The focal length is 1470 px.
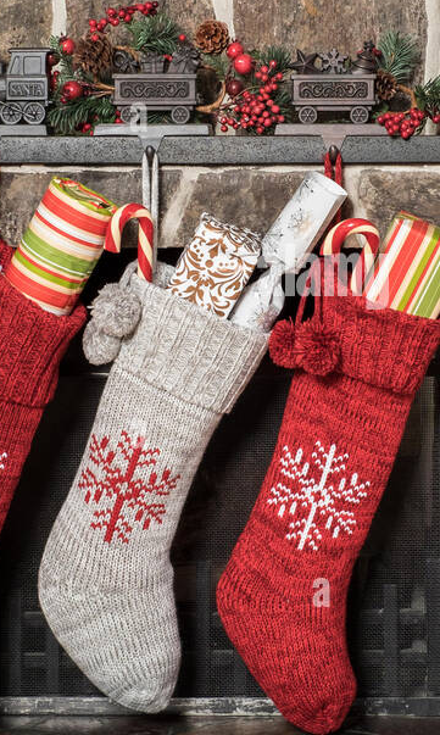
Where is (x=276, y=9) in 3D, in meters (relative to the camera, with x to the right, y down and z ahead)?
(0.08, -0.50, 2.03)

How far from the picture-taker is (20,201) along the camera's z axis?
1926 millimetres

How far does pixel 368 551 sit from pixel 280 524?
0.63 feet

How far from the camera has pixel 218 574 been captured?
6.67 feet

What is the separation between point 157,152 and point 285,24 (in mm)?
287

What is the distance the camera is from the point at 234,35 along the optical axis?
2037mm

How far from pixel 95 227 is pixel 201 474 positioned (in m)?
0.40

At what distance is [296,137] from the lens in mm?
1910

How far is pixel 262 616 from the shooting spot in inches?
73.8

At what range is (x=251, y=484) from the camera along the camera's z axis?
2022mm

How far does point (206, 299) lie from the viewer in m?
1.83

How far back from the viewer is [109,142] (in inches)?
75.1

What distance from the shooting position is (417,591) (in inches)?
78.5

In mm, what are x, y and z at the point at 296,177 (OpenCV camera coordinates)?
(99, -246, 1896)

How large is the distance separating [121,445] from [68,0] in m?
0.65

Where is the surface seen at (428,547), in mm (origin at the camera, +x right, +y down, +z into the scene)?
(283, 245, 1986)

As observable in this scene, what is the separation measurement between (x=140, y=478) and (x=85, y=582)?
0.16 meters

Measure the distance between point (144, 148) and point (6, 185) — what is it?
0.19 meters
